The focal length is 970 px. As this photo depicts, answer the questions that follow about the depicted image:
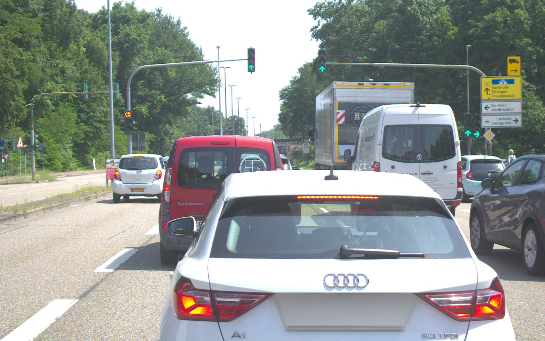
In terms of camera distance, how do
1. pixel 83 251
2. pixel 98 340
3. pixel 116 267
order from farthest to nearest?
pixel 83 251
pixel 116 267
pixel 98 340

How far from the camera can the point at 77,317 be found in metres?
9.03

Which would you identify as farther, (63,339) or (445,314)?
(63,339)

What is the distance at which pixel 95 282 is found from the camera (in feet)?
37.5

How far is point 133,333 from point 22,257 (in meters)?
6.48

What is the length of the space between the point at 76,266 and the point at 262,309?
9179mm

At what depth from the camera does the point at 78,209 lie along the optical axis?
26.5 m

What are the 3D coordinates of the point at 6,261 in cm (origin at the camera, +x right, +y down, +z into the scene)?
(-373, 132, 1373)

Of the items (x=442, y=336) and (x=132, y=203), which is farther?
(x=132, y=203)

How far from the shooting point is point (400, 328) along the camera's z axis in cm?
439

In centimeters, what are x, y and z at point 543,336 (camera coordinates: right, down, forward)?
(233, 144, 830)

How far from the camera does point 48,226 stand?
2010cm

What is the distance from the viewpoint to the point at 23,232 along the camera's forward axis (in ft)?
61.7

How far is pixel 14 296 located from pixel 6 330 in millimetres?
2051

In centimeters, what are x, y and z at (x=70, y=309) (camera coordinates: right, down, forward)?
(-197, 138, 956)

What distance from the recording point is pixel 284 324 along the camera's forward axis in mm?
4287

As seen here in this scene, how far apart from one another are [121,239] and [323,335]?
13397 mm

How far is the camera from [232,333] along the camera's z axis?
432 cm

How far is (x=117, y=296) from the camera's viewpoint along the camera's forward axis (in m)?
10.3

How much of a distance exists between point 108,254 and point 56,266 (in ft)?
5.60

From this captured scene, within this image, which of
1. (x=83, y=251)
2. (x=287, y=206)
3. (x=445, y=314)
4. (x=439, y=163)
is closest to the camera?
(x=445, y=314)

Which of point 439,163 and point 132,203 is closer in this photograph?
point 439,163

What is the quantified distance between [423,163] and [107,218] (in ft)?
24.3
